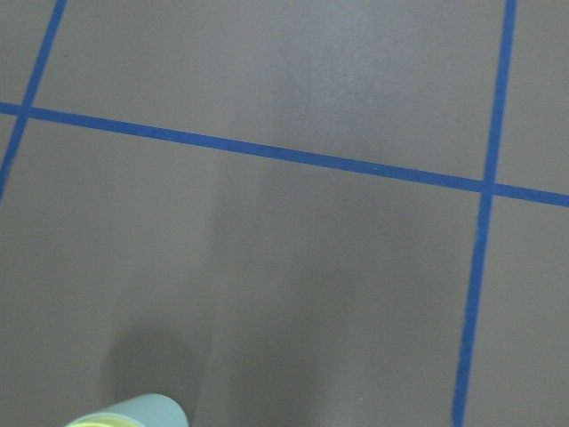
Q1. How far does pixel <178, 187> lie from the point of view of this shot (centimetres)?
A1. 34.5 centimetres

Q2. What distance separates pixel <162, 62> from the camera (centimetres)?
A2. 36.5 centimetres

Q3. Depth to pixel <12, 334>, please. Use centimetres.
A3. 32.8 centimetres

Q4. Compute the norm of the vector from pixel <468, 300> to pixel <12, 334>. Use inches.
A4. 14.4 inches

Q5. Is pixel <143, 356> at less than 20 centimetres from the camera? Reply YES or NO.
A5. NO

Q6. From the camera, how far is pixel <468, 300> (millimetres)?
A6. 324 millimetres

